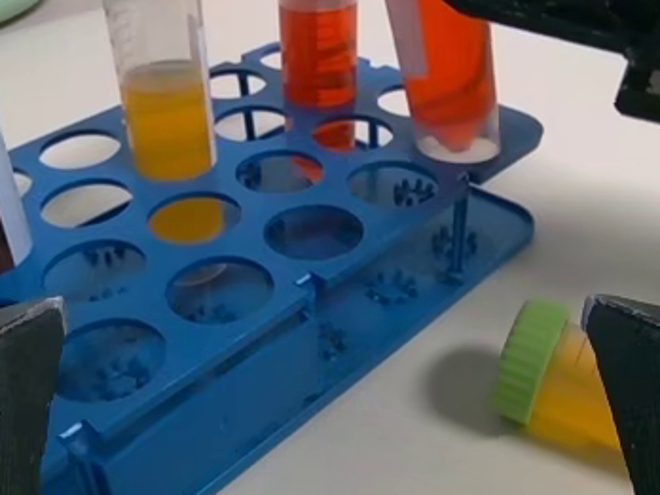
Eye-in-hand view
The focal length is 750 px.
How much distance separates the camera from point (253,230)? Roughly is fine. In camera coordinates, point (253,230) has a depth of 209 mm.
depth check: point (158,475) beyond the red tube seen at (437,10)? nope
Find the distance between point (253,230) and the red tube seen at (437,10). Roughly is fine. The red tube seen at (437,10) lies at a distance from point (253,230) of about 81 mm.
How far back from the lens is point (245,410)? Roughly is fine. The camera sees point (245,410) at a depth of 187 mm.
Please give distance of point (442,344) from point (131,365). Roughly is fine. Taking depth into account, point (442,344) and point (131,365) are 103 mm apart.
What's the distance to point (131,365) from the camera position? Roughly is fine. The estimated depth of point (131,365) from the camera is 173 mm.
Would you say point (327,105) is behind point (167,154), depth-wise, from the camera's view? yep
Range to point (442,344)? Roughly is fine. In camera coordinates, point (442,344) has a depth of 236 mm.
